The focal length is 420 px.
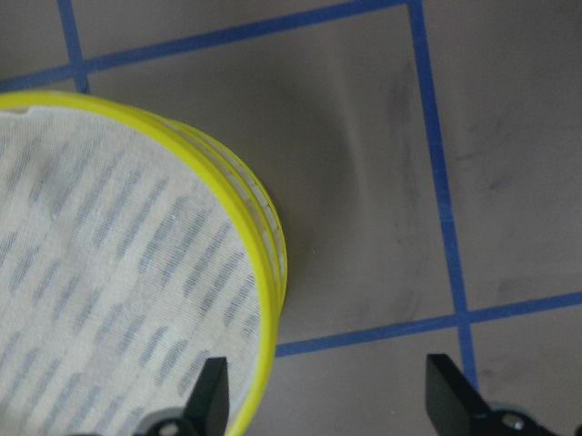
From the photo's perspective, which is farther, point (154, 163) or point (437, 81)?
point (437, 81)

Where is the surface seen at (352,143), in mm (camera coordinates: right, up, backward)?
(40, 52, -302)

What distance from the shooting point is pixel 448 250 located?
1.014 ft

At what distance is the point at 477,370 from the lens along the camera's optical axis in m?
0.320

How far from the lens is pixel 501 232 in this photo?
306mm

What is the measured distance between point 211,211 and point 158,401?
0.373 feet

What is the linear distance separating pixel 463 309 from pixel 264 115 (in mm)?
206

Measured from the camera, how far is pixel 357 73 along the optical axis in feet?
0.972

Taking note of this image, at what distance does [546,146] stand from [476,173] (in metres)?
0.052

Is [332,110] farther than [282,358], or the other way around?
[282,358]

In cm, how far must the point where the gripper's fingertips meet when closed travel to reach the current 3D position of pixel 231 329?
8.4

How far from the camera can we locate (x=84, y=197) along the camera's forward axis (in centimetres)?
22.4

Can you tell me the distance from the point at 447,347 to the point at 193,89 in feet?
0.883

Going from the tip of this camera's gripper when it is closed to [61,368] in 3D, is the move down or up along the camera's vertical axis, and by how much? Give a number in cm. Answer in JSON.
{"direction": "down", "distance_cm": 2.7}

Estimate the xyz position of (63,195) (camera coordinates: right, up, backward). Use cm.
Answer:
(-12.5, 1.0, -22.4)

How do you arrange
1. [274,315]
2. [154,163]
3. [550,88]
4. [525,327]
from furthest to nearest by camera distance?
[525,327] → [550,88] → [154,163] → [274,315]

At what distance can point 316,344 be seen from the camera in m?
0.322

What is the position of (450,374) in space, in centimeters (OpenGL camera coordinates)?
(4.9, -5.1, -13.3)

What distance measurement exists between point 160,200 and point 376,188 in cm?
15.5

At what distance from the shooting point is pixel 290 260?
31.4 centimetres

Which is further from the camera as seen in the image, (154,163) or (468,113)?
(468,113)

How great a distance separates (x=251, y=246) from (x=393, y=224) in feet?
0.493

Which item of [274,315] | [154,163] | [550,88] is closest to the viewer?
[274,315]

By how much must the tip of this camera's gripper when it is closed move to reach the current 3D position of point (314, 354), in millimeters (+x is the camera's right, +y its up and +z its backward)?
(3, -47, -163)

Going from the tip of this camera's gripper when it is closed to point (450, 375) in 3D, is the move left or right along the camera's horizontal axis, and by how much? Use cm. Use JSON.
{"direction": "right", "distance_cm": 3.8}

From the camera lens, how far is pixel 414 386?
0.323 meters

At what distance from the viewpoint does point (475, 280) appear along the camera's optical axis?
12.26 inches
